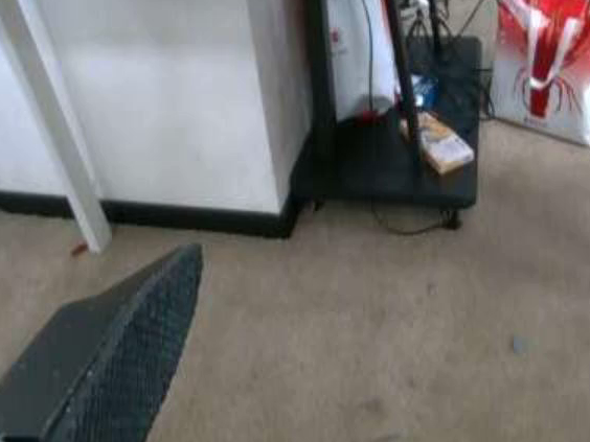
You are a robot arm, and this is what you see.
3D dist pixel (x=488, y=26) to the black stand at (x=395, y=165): 827 millimetres.
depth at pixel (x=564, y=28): 1107 millimetres.
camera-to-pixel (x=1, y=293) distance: 1162 millimetres.
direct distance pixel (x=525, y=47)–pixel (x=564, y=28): 96 millimetres.
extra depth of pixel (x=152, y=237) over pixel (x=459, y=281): 240 millimetres.
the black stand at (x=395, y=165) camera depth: 1119 millimetres.
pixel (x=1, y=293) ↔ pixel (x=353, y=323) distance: 759 millimetres.
